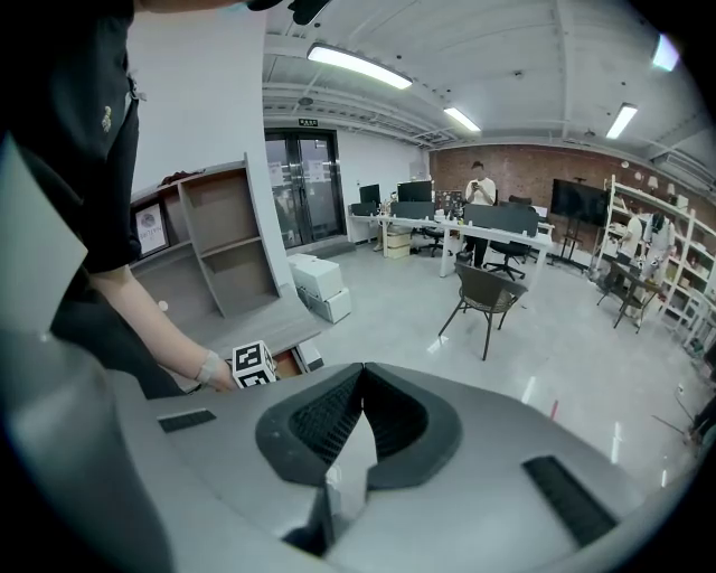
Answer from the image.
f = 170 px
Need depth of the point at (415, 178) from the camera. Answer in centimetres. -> 226.6 cm
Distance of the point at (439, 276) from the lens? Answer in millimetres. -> 2351 mm
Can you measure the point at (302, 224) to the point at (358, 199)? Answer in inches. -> 59.5 in
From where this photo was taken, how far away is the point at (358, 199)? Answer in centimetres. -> 393.7 cm
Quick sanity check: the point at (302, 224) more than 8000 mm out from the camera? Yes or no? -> no
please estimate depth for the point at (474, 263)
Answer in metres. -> 2.438 m
